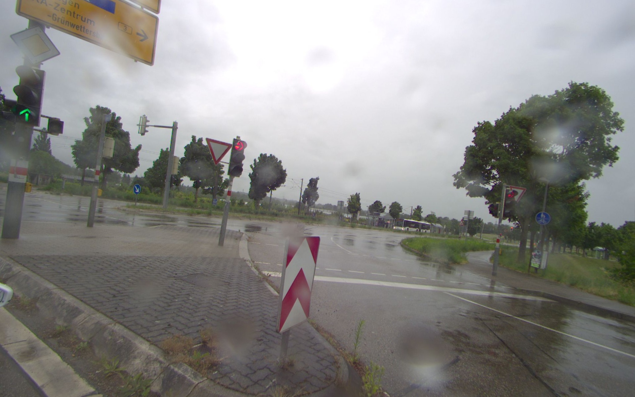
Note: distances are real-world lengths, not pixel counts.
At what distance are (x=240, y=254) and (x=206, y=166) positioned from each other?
36379 mm

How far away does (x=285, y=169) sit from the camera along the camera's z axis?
5098 cm

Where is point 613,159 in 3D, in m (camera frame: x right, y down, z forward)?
(14.62, -2.30, 16.20)

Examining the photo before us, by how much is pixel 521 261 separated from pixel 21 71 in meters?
22.8

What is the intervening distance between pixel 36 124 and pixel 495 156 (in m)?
19.5

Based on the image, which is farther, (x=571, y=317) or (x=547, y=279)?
(x=547, y=279)

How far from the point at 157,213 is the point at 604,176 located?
25357mm

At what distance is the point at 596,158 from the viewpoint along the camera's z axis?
1696 centimetres

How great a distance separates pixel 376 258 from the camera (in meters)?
13.5

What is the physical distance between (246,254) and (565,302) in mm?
9552

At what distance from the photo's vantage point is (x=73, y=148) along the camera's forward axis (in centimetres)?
3477

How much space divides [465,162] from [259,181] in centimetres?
3599

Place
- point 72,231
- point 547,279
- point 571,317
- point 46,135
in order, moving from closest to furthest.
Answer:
1. point 46,135
2. point 571,317
3. point 72,231
4. point 547,279

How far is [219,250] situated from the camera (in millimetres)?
9515

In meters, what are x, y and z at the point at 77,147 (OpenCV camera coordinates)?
(-25.30, -6.06, 34.15)

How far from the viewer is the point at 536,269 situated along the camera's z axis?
52.2 ft

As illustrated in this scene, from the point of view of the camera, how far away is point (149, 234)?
10.4 metres

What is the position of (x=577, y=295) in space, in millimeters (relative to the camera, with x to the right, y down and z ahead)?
(8237, 2711, 10392)

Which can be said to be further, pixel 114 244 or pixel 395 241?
pixel 395 241

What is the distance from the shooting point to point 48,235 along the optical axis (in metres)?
7.75

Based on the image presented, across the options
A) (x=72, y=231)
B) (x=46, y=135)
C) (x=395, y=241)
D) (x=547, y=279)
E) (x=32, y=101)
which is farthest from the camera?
(x=395, y=241)

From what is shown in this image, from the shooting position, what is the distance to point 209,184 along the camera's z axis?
60.4 m

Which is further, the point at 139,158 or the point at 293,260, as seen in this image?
the point at 139,158
